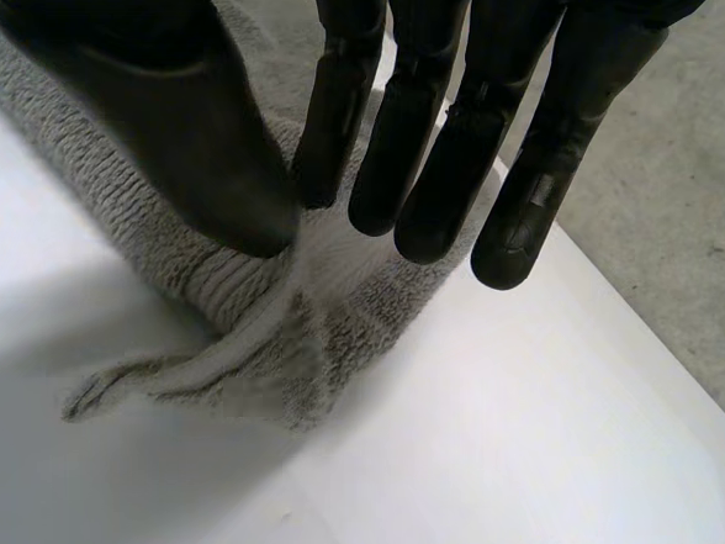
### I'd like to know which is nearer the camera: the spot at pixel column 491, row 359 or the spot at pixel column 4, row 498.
That's the spot at pixel column 4, row 498.

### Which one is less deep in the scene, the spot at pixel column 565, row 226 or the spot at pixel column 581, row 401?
Going with the spot at pixel column 581, row 401.

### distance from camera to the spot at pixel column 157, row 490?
I'd say 0.124 m.

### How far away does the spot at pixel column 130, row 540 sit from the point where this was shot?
It's about 0.114 m away.

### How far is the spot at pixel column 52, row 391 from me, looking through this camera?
Maybe 0.124 m.

